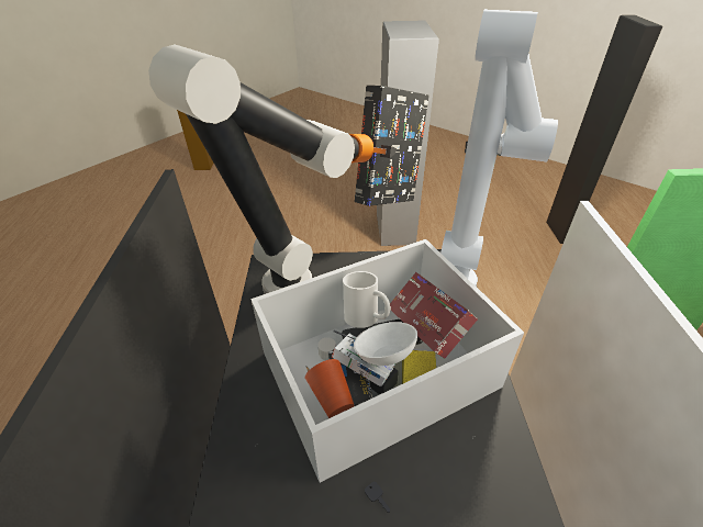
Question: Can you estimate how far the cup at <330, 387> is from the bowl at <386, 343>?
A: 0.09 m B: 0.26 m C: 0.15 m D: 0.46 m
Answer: C

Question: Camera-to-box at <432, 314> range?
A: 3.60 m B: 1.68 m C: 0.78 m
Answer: C

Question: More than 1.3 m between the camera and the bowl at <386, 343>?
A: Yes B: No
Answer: B

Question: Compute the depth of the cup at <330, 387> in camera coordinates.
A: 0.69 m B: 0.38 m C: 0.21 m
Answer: A

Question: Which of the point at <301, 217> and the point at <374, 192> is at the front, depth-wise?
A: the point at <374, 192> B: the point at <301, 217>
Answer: A

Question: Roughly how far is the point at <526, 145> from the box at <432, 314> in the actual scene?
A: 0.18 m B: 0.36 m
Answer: B

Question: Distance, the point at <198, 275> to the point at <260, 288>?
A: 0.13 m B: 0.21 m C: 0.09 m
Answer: B

